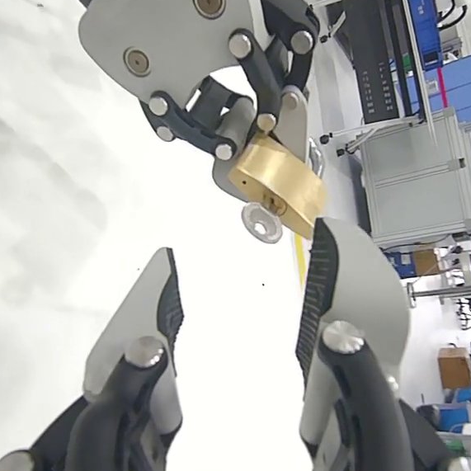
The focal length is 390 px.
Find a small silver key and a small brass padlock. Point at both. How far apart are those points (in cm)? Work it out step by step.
Small silver key: at (261, 221), depth ≈ 19.7 cm
Small brass padlock: at (283, 183), depth ≈ 17.9 cm
Offset across the image ≈ 1.8 cm
Depth offset = 19.7 - 17.9 = 1.8 cm
Distance = √(offset across the image² + depth offset²) = √(1.8² + 1.8²) = 2.5 cm
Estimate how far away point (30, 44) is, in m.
0.26
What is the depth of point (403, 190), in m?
2.91
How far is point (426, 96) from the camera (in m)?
2.46
